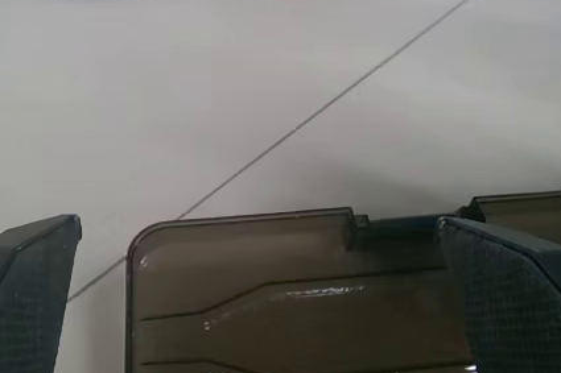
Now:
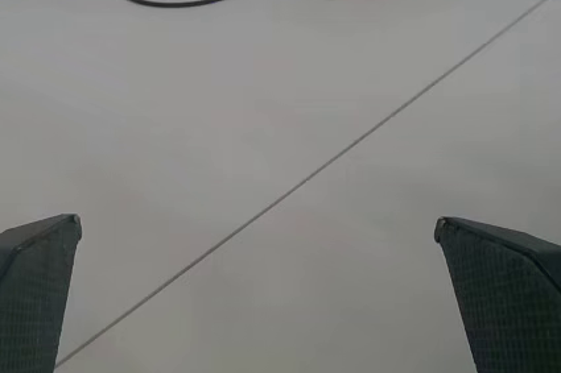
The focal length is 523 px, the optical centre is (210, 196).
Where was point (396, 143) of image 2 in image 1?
[326, 141]
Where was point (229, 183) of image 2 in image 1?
[144, 189]
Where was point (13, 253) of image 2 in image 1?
on the gripper
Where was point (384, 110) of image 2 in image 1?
[314, 106]
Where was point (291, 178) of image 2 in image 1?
[212, 182]
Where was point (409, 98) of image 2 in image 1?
[340, 93]
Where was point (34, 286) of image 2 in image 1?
on the gripper
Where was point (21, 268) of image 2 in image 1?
on the gripper
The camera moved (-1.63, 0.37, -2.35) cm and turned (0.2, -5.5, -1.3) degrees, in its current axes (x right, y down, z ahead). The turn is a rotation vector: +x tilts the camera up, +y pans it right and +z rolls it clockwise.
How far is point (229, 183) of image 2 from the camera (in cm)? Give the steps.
In image 1: (144, 189)
Lens distortion: small
Corrected for the turn = (144, 189) rotated by (-0.2, 5.5, 1.3) degrees = (195, 190)
Parallax in x = 195 - 229 = -34 px
Pixels from centre = 195 - 210 = -15 px
Depth = (focal length * move right - pixels from centre * move ahead) / parallax = (523 * (-1.63) - (-15) * (-2.35)) / (-34) = (-852.49 - 35.25) / (-34) = -887.74 / (-34) = 26.1 cm
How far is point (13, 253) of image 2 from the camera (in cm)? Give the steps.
In image 1: it moves with the camera, so can't triangulate
Estimated depth ≈ 7.4 cm
